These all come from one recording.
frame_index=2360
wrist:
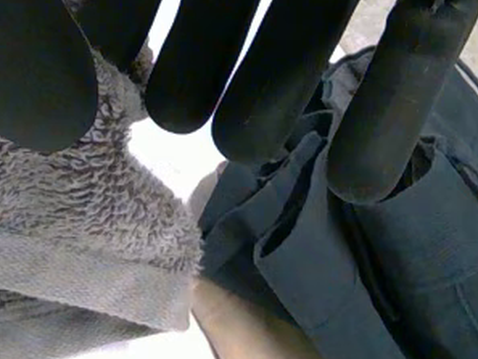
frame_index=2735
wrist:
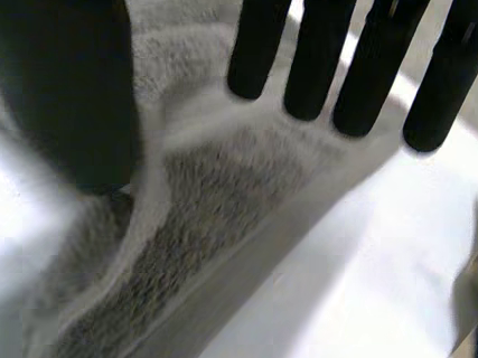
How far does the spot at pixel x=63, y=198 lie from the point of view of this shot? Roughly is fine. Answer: 16 cm
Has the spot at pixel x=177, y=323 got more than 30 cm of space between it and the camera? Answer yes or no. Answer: no
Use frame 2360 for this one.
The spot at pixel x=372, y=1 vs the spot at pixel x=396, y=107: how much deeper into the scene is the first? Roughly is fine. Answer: 50 cm
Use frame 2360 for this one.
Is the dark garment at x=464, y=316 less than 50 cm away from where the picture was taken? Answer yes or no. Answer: yes
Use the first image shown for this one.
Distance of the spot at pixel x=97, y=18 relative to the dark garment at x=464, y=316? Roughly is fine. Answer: 16 cm
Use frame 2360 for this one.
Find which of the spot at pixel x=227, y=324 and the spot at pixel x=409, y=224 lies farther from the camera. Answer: the spot at pixel x=227, y=324
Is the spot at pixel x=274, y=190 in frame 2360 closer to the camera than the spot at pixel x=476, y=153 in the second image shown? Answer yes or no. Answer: yes
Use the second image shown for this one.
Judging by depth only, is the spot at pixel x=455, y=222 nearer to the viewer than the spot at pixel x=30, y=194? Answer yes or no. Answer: no
